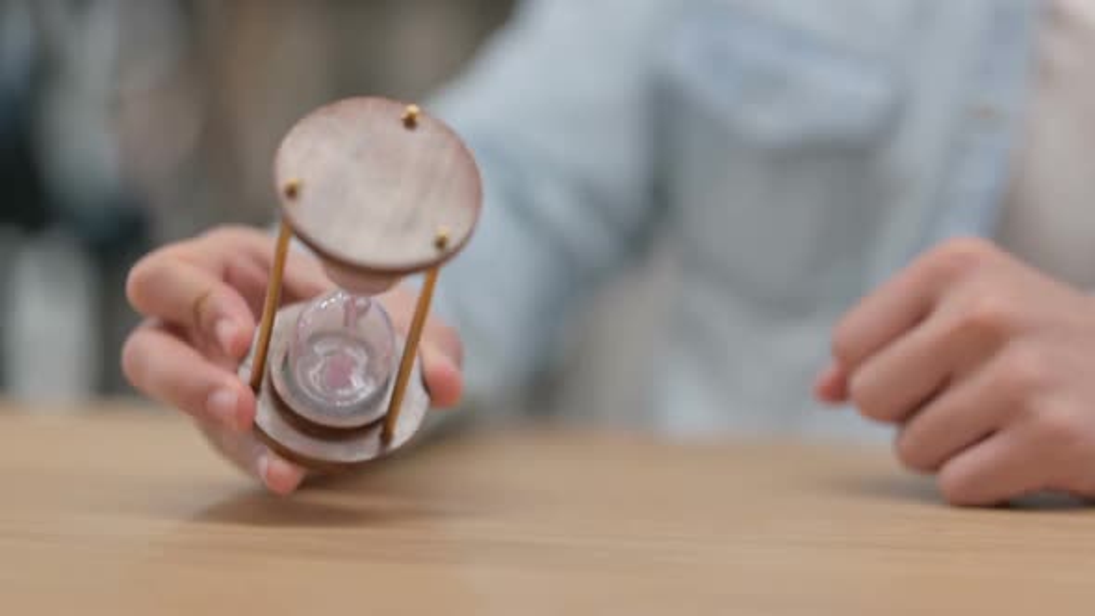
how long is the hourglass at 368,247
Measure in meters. ~0.122 m
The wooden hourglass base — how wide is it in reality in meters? ~0.064 m
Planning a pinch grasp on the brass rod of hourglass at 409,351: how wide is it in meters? ~0.005 m
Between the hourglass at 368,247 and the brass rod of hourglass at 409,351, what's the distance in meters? ~0.088 m
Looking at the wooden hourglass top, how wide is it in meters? ~0.067 m
